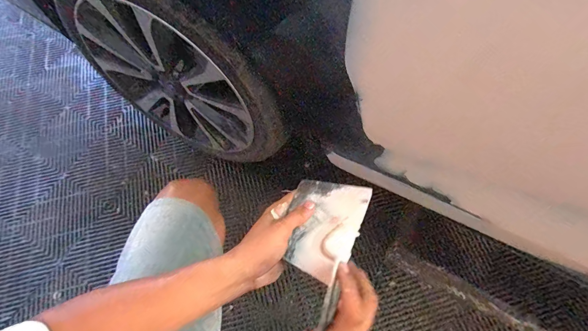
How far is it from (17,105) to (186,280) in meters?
1.231

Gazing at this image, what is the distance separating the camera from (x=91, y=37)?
723 millimetres

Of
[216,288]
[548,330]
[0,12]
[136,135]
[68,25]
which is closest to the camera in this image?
[216,288]

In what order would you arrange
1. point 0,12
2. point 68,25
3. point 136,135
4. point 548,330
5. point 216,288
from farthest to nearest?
1. point 0,12
2. point 136,135
3. point 548,330
4. point 68,25
5. point 216,288

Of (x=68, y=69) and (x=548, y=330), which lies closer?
(x=548, y=330)

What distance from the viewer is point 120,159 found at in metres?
1.045

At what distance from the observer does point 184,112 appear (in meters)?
0.912

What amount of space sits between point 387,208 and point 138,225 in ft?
2.241

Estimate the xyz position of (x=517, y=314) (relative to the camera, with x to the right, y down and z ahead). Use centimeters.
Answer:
(58.5, 39.1, 86.7)

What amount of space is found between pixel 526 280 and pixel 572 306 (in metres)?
0.114

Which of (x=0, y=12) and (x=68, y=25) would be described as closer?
(x=68, y=25)

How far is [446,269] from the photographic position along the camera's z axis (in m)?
0.921

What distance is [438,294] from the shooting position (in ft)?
2.942

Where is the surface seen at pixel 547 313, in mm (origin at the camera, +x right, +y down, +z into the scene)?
(658, 384, 862)

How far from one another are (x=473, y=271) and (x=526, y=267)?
0.129 metres

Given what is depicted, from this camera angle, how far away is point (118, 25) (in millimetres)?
670

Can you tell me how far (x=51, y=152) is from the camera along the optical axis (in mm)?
1038

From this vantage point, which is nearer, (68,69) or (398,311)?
(398,311)

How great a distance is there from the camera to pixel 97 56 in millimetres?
774

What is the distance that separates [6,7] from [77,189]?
0.901 metres

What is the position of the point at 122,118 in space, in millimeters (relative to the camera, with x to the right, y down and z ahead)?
(-613, -167, 1104)

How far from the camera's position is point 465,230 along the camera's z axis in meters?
0.937

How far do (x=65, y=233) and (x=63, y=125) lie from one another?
407 mm
